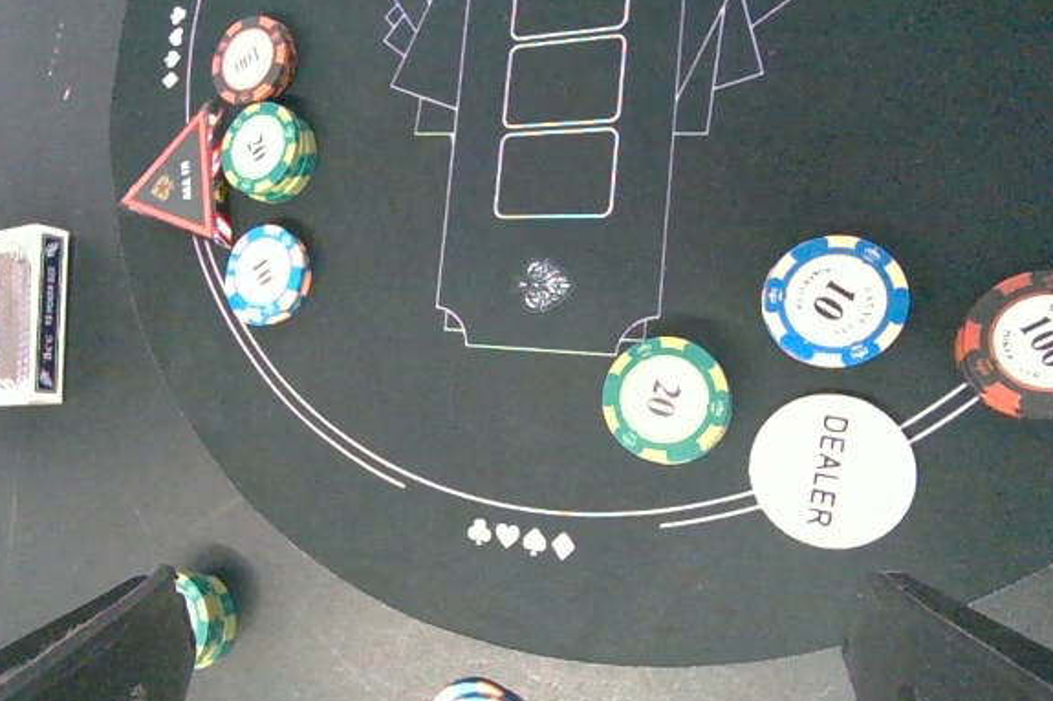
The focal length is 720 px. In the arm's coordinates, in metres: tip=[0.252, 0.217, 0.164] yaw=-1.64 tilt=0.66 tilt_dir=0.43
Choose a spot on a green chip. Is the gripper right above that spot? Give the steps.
Green chip: pixel (665, 388)
Where the gripper would land: (682, 512)
Offset right in the picture: about -0.002 m
Offset up in the picture: about 0.040 m
Picture right, in the arm's axes = (cos(yaw), sin(yaw)) = (cos(-1.64), sin(-1.64)) = (-0.069, -0.998)
Picture up, in the arm's axes = (-sin(yaw), cos(yaw)) = (0.998, -0.069)
Move = offset right * picture right + offset up * picture up = -0.002 * (-0.069, -0.998) + 0.040 * (0.998, -0.069) = (0.040, -0.001) m
Goal = tip + move = (0.252, 0.217) + (0.040, -0.001) = (0.292, 0.216) m
Distance to move = sqrt(0.040^2 + (-0.001)^2) = 0.040 m
Lined up (within 0.02 m)? 0.040 >= 0.02, so no
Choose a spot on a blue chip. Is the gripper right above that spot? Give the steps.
Blue chip: pixel (837, 291)
Where the gripper would land: (682, 512)
Offset right in the picture: about 0.050 m
Offset up in the picture: about 0.068 m
Picture right, in the arm's axes = (cos(yaw), sin(yaw)) = (cos(-1.64), sin(-1.64)) = (-0.069, -0.998)
Picture up, in the arm's axes = (-sin(yaw), cos(yaw)) = (0.998, -0.069)
Move = offset right * picture right + offset up * picture up = 0.050 * (-0.069, -0.998) + 0.068 * (0.998, -0.069) = (0.064, -0.055) m
Goal = tip + move = (0.252, 0.217) + (0.064, -0.055) = (0.316, 0.162) m
Distance to move = sqrt(0.064^2 + (-0.055)^2) = 0.084 m
Lined up (within 0.02 m)? 0.084 >= 0.02, so no
